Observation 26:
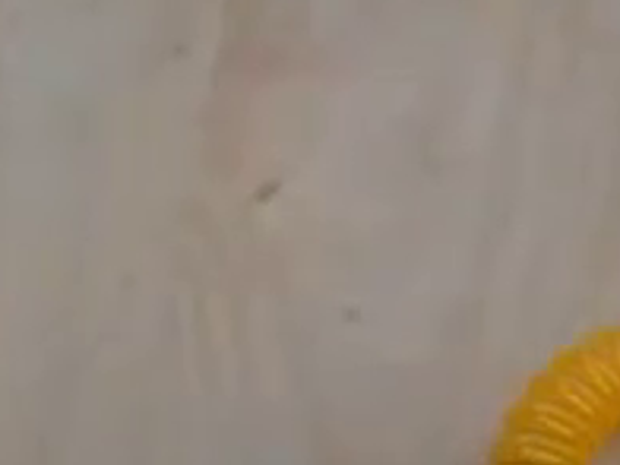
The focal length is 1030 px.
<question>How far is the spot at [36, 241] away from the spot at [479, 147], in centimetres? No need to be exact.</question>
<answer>6cm.</answer>
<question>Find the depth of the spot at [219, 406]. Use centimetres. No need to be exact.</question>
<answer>12cm.</answer>
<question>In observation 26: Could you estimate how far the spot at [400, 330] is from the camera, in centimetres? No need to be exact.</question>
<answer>12cm.</answer>
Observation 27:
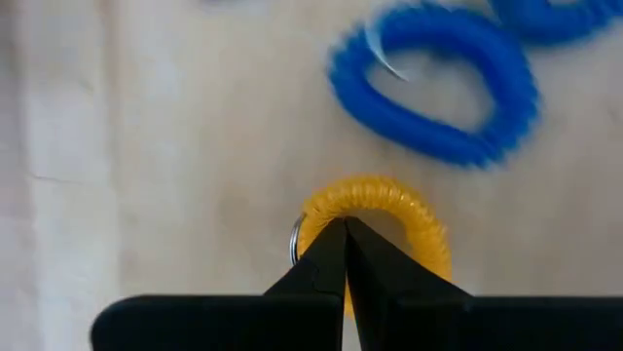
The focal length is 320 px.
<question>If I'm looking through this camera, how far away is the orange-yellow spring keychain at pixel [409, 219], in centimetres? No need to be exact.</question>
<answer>9cm.</answer>
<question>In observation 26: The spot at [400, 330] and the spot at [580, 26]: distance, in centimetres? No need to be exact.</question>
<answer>5cm.</answer>
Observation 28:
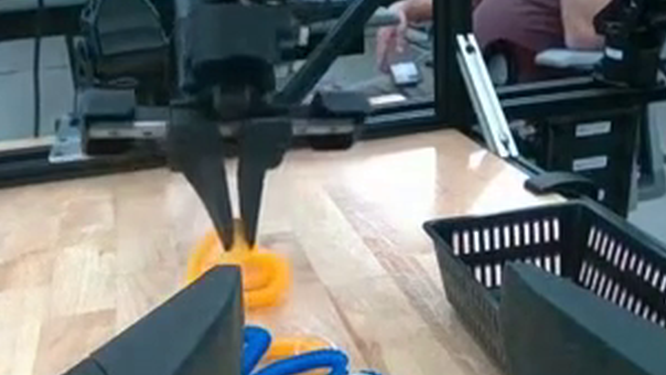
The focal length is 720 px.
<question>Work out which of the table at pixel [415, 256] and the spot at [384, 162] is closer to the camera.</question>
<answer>The table at pixel [415, 256].</answer>
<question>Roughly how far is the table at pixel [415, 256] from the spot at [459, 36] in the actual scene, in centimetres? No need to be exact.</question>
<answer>34cm.</answer>
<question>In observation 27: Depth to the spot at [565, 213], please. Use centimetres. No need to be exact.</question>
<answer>9cm.</answer>
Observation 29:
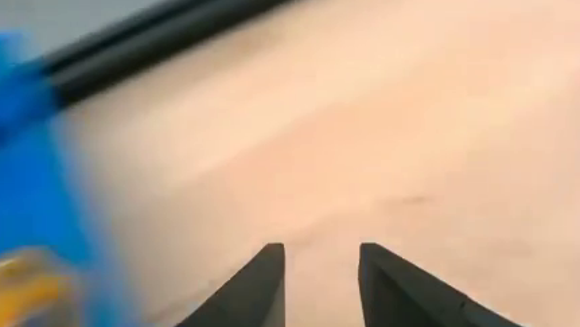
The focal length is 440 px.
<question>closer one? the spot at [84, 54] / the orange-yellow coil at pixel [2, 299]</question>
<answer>The orange-yellow coil at pixel [2, 299].</answer>
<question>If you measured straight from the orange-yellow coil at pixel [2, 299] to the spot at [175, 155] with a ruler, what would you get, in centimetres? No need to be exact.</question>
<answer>9cm.</answer>
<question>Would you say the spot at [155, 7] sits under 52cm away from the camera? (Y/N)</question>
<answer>Y.</answer>
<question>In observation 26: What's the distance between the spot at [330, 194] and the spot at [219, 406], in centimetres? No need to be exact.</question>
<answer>3cm.</answer>
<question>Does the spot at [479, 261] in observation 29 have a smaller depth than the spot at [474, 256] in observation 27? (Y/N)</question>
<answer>N.</answer>
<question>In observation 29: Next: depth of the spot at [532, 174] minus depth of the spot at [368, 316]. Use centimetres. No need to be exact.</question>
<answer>11cm.</answer>
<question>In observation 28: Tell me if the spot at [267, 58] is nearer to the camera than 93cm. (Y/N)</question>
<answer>Y.</answer>
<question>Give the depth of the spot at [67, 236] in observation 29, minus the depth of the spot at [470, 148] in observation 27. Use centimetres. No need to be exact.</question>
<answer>10cm.</answer>
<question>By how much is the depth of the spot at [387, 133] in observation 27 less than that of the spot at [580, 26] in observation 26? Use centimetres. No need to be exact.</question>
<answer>5cm.</answer>
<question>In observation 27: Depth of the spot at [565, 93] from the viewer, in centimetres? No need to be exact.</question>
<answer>8cm.</answer>
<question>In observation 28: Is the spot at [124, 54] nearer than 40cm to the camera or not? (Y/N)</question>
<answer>N.</answer>
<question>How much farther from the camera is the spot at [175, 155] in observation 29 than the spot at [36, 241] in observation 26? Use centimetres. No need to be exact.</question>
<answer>8cm.</answer>
